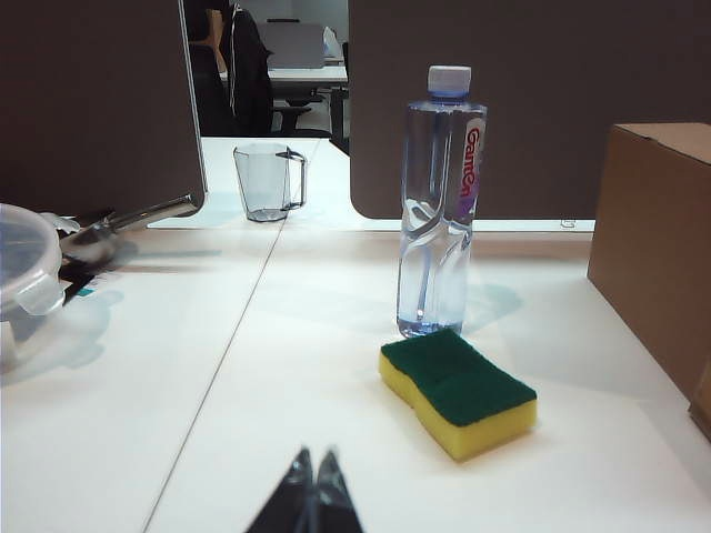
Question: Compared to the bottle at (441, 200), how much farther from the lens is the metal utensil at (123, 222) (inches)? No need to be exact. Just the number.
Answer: 8

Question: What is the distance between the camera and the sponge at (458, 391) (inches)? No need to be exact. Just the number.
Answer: 14

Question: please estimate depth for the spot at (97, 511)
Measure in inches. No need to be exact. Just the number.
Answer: 12

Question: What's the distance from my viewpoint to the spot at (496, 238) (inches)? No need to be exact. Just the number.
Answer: 28

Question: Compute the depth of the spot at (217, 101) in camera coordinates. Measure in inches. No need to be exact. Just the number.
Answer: 81

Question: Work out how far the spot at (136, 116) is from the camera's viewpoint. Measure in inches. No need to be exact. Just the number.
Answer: 25

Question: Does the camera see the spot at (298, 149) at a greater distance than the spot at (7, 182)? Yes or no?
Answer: yes

